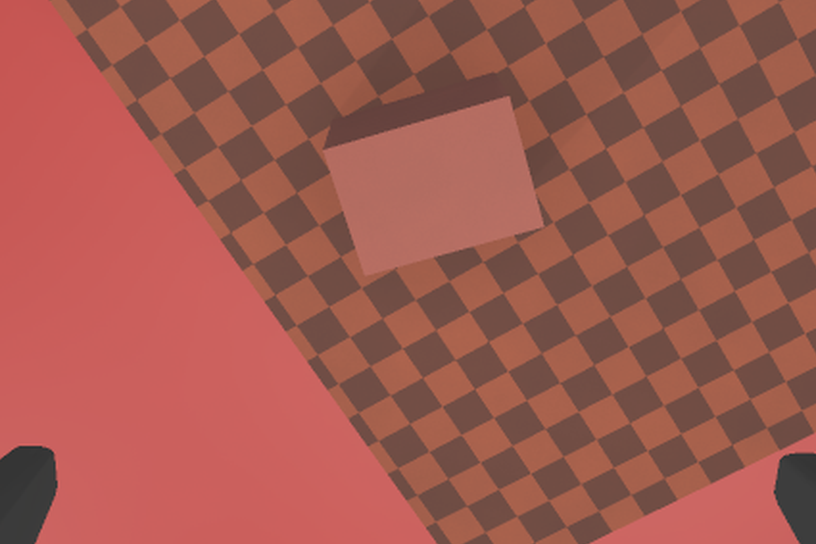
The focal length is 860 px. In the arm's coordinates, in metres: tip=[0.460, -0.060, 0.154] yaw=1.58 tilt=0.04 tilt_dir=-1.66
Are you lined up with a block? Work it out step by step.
Block: pixel (432, 173)
Spot straight below the gripper: (407, 211)
Gap right in the picture: about 0.007 m
Gap up in the picture: about 0.012 m
Picture right, in the arm's axes = (cos(yaw), sin(yaw)) = (cos(1.58), sin(1.58)) = (-0.009, 1.000)
Picture up, in the arm's axes = (-sin(yaw), cos(yaw)) = (-1.000, -0.009)
Move = gap right * picture right + gap up * picture up = 0.007 * (-0.009, 1.000) + 0.012 * (-1.000, -0.009) = (-0.012, 0.007) m
New position = tip + move = (0.460, -0.060) + (-0.012, 0.007) = (0.448, -0.053) m
Length of the move = sqrt((-0.012)^2 + 0.007^2) = 0.014 m
Lined up (within 0.02 m)? 0.014 < 0.02, so yes
